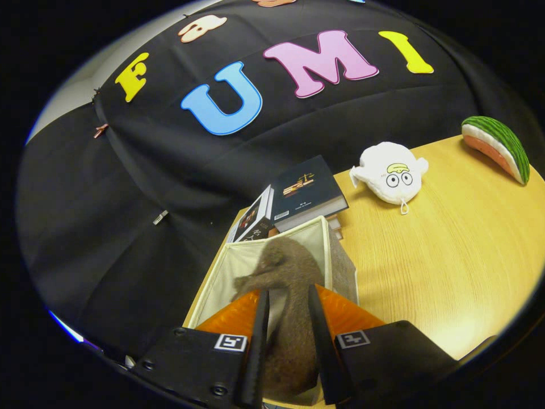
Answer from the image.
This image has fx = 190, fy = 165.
farthest of the white plush toy @ (391, 170) and the point at (135, 263): point at (135, 263)
the point at (176, 200) compared to the open cream fabric storage box @ (229, 267), nearer: open cream fabric storage box @ (229, 267)
the point at (217, 275) camera distance (mm): 261
the point at (318, 116) camera depth (mm): 591
